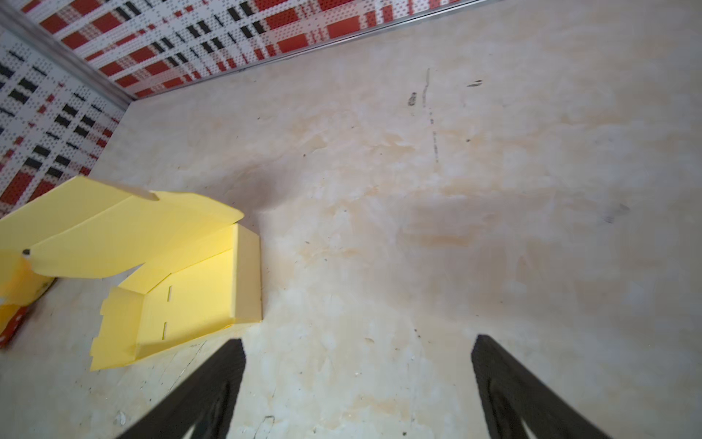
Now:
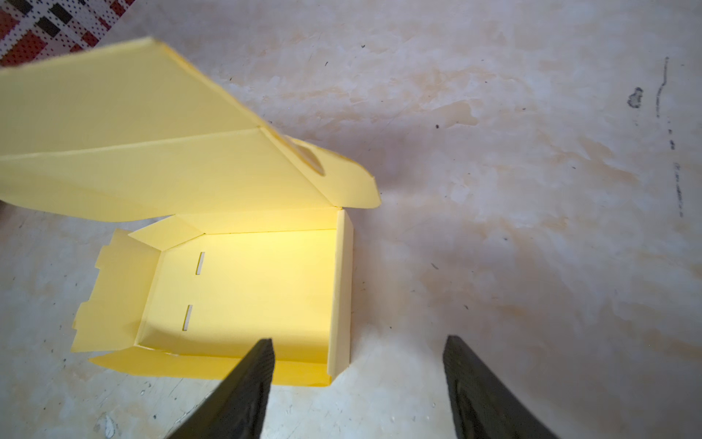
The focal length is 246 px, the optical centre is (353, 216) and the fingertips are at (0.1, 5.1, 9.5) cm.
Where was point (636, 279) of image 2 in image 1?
[415, 207]
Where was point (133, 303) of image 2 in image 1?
[129, 332]
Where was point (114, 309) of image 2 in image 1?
[116, 338]
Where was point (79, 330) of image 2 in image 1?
[94, 357]
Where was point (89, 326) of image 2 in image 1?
[101, 353]
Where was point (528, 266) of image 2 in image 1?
[358, 222]
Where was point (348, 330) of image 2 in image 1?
[258, 300]
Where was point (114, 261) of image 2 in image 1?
[112, 307]
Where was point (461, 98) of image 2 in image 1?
[317, 133]
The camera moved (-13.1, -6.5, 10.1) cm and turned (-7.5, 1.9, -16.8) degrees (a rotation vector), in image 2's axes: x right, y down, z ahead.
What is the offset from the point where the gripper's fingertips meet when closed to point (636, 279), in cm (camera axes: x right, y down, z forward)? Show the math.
Match in image 1: (415, 207)
Lens distortion: small
Without the rotation = (415, 207) rotated by (7.5, -1.9, 16.8) degrees = (412, 192)
Parallax in x = 412 - 636 = -224 px
Pixels from centre = 412 - 353 = 59 px
Depth = (focal length × move right - pixels from centre × move ahead) / parallax = (246 × (-13.1) - 59 × 10.1) / (-224) = (-3222.6 - 595.9) / (-224) = -3818.5 / (-224) = 17.0 cm
Right of the camera ≈ 19.7 cm
Down from the camera ≈ 4.1 cm
From the fingertips = (right, down, depth) - fingertips = (19.7, 4.1, 17.0) - (0.1, 5.1, 9.5) = (19.6, -1.0, 7.5) cm
Between the fingers? no
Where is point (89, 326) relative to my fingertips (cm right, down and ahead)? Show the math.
Match in image 1: (101, 353)
Lens distortion: small, but non-square pixels can throw off triangulation
Estimated depth ≈ 19.8 cm
Right of the camera ≈ -21.3 cm
Down from the camera ≈ 8.4 cm
From the fingertips = (right, down, depth) - fingertips = (-21.3, 8.4, 19.8) - (0.1, 5.1, 9.5) = (-21.4, 3.3, 10.3) cm
Between the fingers? no
